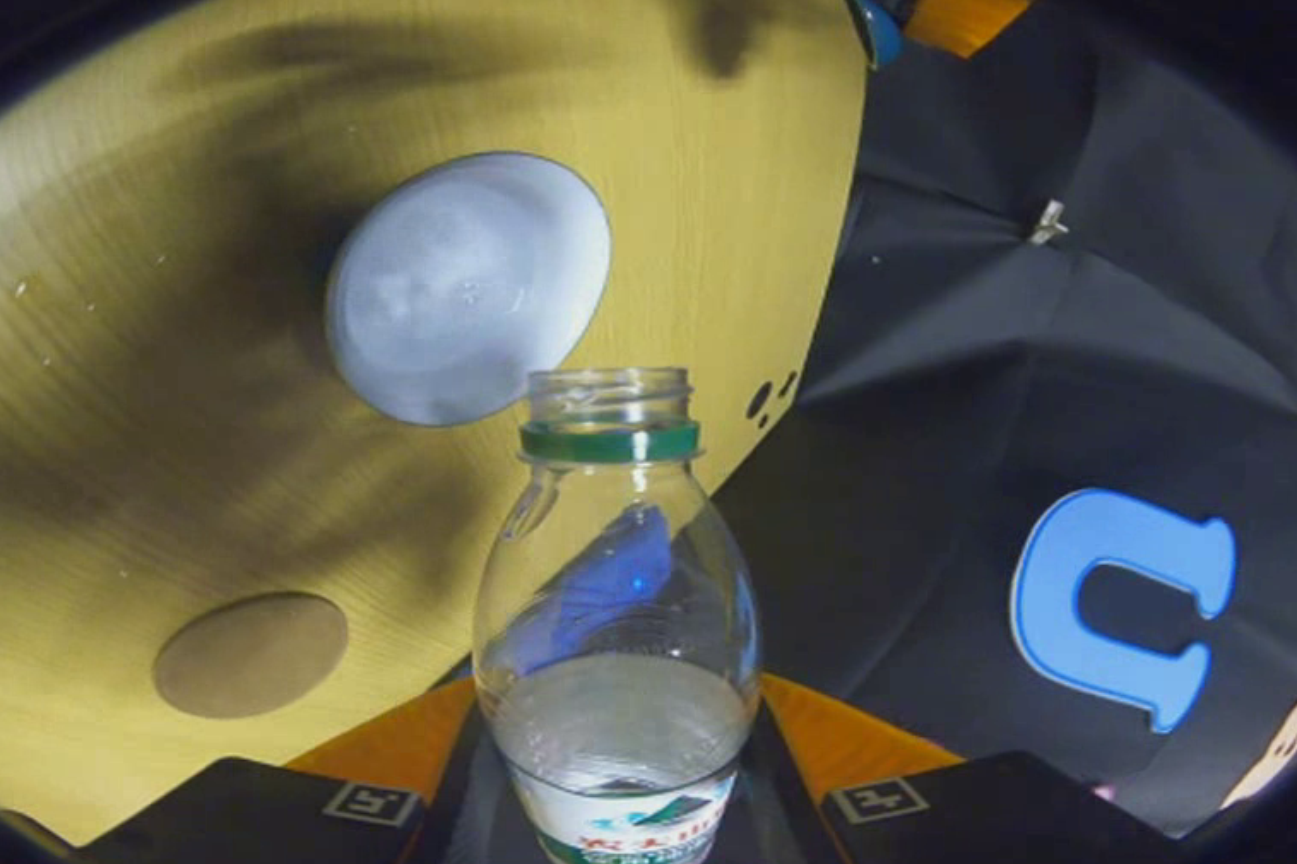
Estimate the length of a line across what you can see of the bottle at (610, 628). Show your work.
Physical size ≈ 5.7 cm
Endpoints: (475, 632), (756, 624)
Apparent size = √((756 - 475)² + (632 - 624)²) = 281 px
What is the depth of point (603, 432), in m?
0.10
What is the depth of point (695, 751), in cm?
10.4
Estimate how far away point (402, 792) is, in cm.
7.9
